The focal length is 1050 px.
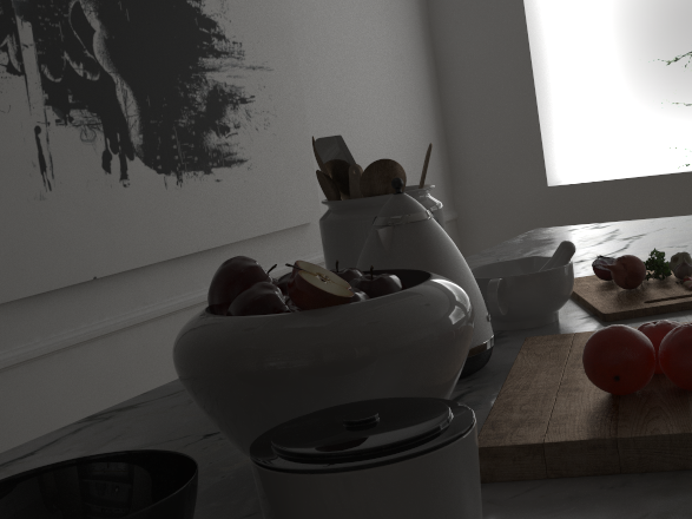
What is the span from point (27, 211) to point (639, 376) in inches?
78.2

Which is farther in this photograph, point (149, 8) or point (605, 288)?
point (149, 8)

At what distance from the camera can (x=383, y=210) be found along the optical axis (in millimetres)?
1216

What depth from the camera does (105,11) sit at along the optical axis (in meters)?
2.85

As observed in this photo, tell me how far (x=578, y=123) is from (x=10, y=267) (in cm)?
296

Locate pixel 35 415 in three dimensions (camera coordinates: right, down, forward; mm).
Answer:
(-751, 378, 2631)

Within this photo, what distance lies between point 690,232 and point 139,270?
5.07ft

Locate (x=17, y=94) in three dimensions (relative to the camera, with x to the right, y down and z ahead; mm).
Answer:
(-793, -399, 2582)

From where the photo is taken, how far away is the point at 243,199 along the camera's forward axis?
331 cm

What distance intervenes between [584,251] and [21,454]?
4.04 feet

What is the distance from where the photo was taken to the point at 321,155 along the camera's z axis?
1.43 meters

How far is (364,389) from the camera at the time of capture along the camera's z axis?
0.84 metres

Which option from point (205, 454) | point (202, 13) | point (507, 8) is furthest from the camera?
point (507, 8)

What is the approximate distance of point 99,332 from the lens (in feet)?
9.19

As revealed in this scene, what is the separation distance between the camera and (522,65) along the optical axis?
4414mm

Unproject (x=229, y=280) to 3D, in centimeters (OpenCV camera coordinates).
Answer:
(-10, 2, 95)

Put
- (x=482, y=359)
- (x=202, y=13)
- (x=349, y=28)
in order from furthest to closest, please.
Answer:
1. (x=349, y=28)
2. (x=202, y=13)
3. (x=482, y=359)

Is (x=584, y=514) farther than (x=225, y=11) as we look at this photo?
No

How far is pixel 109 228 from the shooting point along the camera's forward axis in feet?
9.24

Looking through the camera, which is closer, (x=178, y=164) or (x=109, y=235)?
(x=109, y=235)

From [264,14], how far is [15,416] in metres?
1.57

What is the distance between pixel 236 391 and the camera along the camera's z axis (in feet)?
2.80

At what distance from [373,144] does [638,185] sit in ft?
3.68
